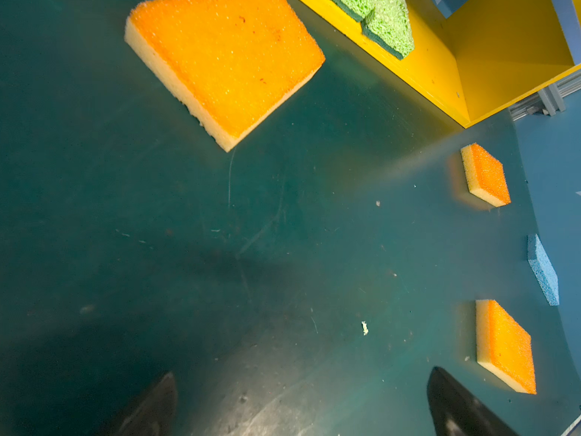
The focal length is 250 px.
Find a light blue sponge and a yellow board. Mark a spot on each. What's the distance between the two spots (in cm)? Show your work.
Light blue sponge: at (539, 261), depth ≈ 48.3 cm
Yellow board: at (427, 69), depth ≈ 33.6 cm
Gap across the image ≈ 38.5 cm
Depth gap = 48.3 − 33.6 = 14.7 cm
Total distance = √(gap across the image² + depth gap²) = √(38.5² + 14.7²) = 41.2 cm
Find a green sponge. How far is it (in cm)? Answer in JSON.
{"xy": [375, 8], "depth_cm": 23.6}
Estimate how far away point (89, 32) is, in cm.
11.8
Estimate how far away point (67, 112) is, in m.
0.107
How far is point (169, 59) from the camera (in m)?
0.121
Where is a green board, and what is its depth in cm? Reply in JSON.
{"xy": [144, 253], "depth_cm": 11.3}
